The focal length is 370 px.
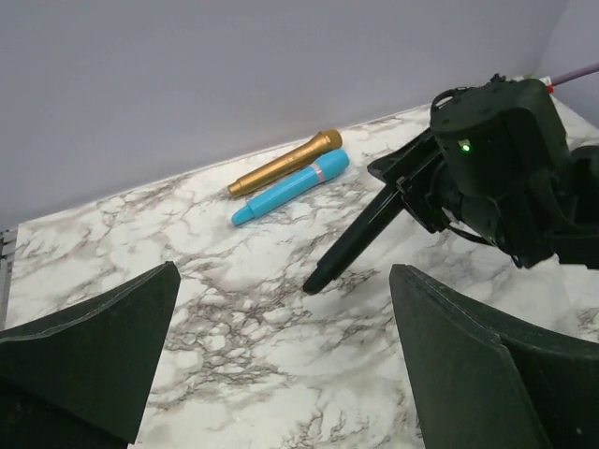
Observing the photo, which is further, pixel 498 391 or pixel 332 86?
pixel 332 86

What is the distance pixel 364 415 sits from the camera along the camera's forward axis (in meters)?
0.442

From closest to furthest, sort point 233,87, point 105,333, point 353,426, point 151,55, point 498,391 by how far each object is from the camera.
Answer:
point 498,391 < point 105,333 < point 353,426 < point 151,55 < point 233,87

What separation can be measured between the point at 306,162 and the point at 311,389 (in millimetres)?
392

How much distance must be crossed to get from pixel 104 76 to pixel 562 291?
736mm

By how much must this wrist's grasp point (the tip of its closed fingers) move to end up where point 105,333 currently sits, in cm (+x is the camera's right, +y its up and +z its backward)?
(-4.5, -0.8, 5.5)

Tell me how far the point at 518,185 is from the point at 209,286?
439 mm

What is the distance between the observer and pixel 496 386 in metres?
0.071

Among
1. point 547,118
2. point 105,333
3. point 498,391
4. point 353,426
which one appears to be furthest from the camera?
point 353,426

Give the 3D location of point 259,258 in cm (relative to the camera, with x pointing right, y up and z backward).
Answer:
(-6.7, -4.7, -58.3)

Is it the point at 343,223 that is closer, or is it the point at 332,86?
the point at 343,223

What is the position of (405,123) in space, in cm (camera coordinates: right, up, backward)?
(21.7, 22.2, -76.4)

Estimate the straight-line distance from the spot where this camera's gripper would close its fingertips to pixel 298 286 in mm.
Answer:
407

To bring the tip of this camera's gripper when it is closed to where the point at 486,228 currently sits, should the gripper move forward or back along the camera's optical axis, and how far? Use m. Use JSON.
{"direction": "forward", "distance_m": 0.133}

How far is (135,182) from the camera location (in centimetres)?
68.7

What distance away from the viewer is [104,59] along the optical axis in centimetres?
51.3

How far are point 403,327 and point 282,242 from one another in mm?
472

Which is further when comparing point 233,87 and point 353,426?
point 233,87

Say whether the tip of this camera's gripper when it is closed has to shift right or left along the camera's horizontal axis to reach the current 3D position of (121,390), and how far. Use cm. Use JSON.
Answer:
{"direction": "left", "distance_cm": 4.5}

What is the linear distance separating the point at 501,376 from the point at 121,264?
0.618m

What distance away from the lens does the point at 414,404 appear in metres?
0.446

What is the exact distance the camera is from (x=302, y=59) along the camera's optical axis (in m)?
0.622

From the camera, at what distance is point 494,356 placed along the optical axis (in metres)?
0.072

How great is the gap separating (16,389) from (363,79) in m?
0.726

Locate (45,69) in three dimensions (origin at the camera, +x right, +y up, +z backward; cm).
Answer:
(-35.2, 21.9, -49.7)

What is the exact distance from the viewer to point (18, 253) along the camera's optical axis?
0.613 m

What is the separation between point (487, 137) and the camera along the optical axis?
23.4 cm
